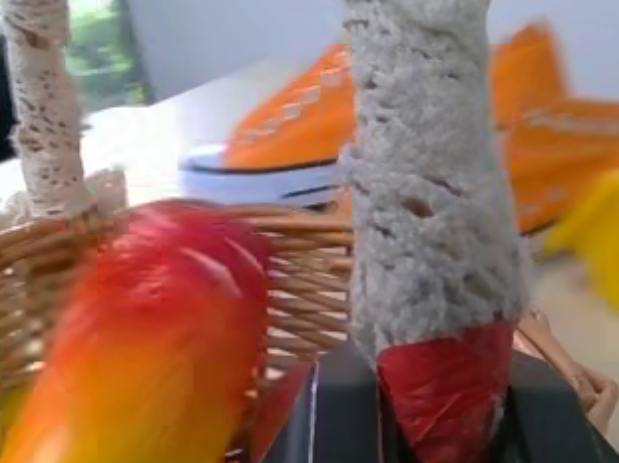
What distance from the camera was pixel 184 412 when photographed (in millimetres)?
185

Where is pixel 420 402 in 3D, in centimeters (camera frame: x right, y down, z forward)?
(1.0, 1.5, 6.9)

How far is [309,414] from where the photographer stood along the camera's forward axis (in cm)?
6.9

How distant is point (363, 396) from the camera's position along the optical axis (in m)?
0.070

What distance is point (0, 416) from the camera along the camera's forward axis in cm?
25.0

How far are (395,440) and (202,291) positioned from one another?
0.139 meters

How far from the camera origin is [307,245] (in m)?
0.264

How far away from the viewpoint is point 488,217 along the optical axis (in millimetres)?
69

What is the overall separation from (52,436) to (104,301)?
0.120ft

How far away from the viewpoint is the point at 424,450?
0.225 feet

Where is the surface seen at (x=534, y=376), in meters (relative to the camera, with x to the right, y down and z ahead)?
(0.022, 0.014, 0.074)

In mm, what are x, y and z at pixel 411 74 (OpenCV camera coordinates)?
(9, -14, 73)

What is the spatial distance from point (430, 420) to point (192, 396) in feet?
0.418

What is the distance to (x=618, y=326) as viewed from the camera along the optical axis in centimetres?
36.5

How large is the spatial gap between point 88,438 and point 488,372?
13.0 cm

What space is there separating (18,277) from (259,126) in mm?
258

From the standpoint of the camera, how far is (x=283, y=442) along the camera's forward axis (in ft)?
0.221
